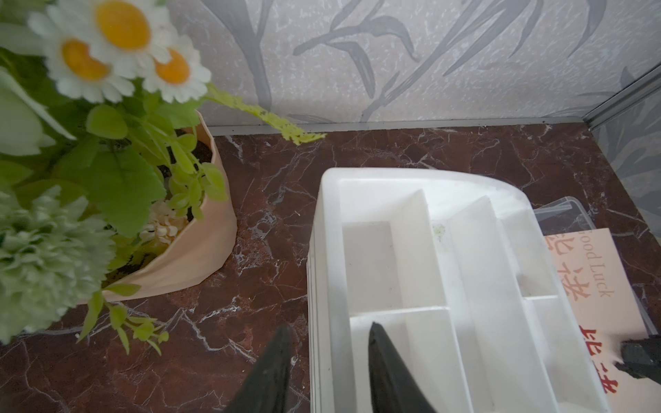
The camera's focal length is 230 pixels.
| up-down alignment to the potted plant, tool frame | up: 42 mm |
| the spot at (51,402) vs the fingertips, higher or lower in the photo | lower |
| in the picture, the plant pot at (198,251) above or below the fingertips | above |
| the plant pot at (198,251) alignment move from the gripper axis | left: 127 mm, down: 52 mm |
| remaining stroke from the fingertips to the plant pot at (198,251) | 120 mm |
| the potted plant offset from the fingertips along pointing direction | 59 mm |
